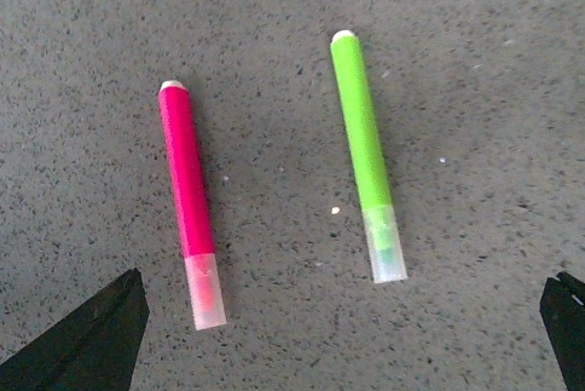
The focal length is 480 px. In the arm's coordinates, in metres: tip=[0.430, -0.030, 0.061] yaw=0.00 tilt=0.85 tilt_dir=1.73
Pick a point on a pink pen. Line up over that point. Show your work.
Pink pen: at (192, 211)
Going straight down, the gripper lands at: (360, 313)
Gap right in the image ≈ -0.081 m
Gap up in the image ≈ 0.048 m
Image right, in the arm's axes = (cos(yaw), sin(yaw)) = (cos(0.00), sin(0.00)) = (1.000, 0.000)
Image up, in the arm's axes = (-sin(yaw), cos(yaw)) = (0.000, 1.000)
Move = gap right × image right + gap up × image up = -0.081 × (1.000, 0.000) + 0.048 × (0.000, 1.000) = (-0.081, 0.048) m
Target = tip + move = (0.430, -0.030) + (-0.081, 0.048) = (0.349, 0.018) m
Length of the move = √((-0.081)² + 0.048²) = 0.094 m
Lined up already (within 0.02 m)? 0.094 ≥ 0.02, so no
